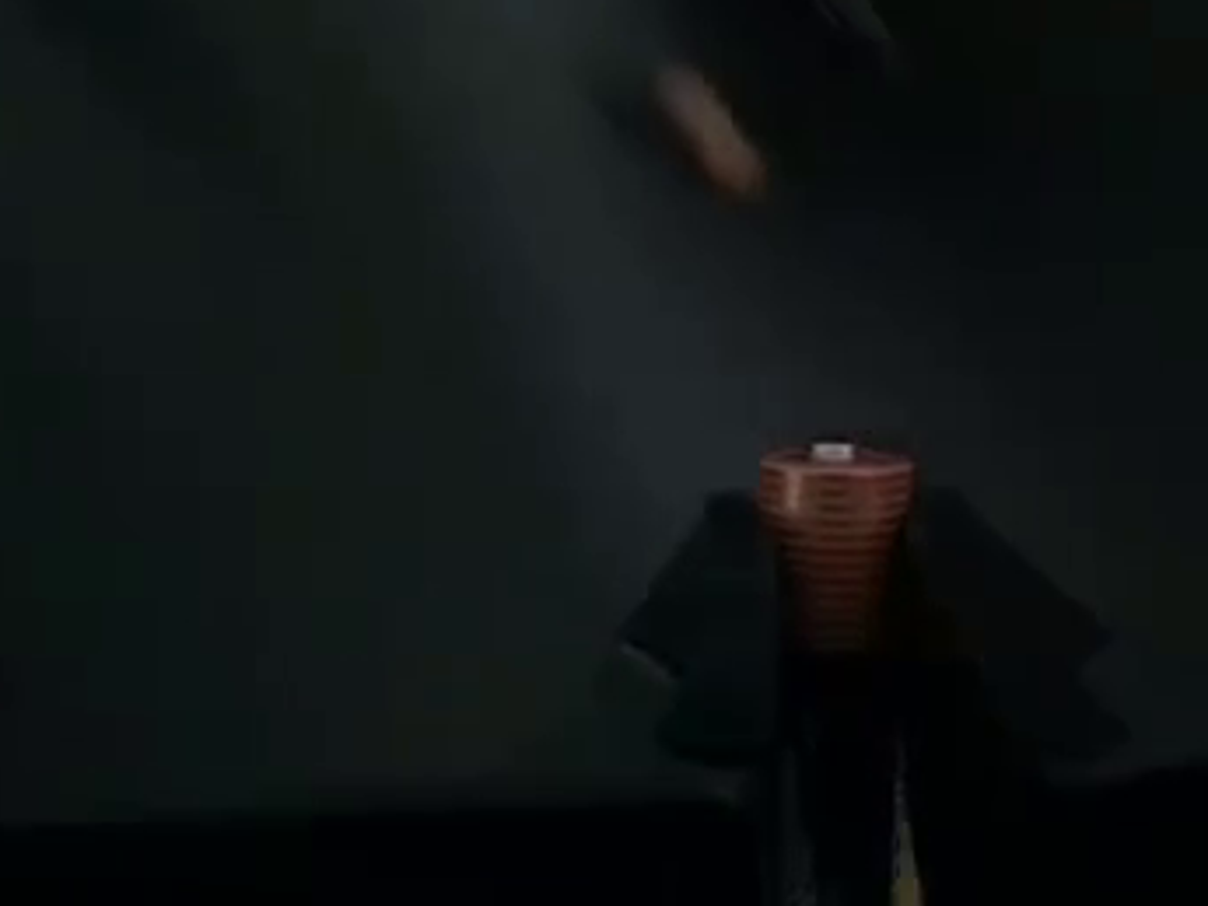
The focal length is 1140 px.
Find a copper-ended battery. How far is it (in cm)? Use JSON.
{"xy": [831, 536], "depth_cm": 9.2}
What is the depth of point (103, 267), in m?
0.345
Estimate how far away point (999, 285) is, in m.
0.271
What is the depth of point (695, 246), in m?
0.296
